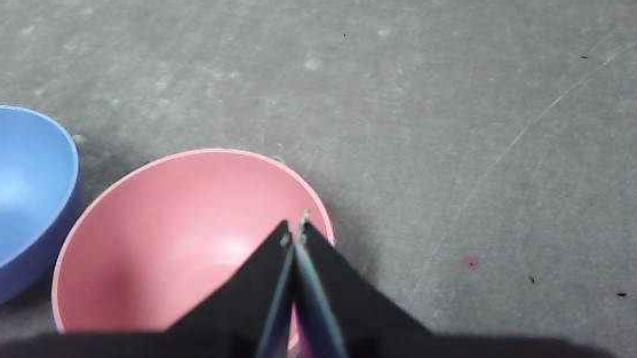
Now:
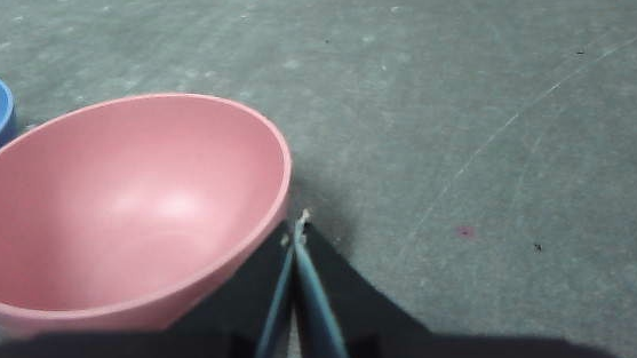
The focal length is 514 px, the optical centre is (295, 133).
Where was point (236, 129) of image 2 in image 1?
[279, 183]
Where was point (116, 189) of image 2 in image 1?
[174, 227]
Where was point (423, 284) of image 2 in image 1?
[436, 315]
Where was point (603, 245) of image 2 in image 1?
[585, 278]
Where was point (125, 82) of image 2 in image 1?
[155, 84]
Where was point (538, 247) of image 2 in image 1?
[532, 280]
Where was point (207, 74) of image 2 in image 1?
[232, 75]
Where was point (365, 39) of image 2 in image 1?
[381, 33]
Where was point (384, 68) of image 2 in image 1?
[400, 71]
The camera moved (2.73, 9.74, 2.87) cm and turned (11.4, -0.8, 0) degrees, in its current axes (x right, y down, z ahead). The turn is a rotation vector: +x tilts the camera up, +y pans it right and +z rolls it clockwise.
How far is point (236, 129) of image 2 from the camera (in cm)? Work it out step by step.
In image 1: (279, 183)
Lens distortion: small
Without the rotation = (279, 183) rotated by (-11.4, 0.8, 0) degrees = (286, 290)
Parallax in y = 290 - 129 = 161 px
Pixels from centre = 290 - 133 = 157 px
Depth = (focal length * move down - pixels from centre * move ahead) / parallax = (514 * 9.74 - 157 * 2.87) / 161 = (5006.36 - 450.59) / 161 = 4555.77 / 161 = 28.3 cm
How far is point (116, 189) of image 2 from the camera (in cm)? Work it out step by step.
In image 1: (174, 227)
Lens distortion: small
Without the rotation = (174, 227) rotated by (-11.4, 0.8, 0) degrees = (175, 338)
Parallax in y = 338 - 189 = 149 px
Pixels from centre = 338 - 133 = 205 px
Depth = (focal length * move down - pixels from centre * move ahead) / parallax = (514 * 9.74 - 205 * 2.87) / 149 = (5006.36 - 588.35) / 149 = 4418.01 / 149 = 29.7 cm
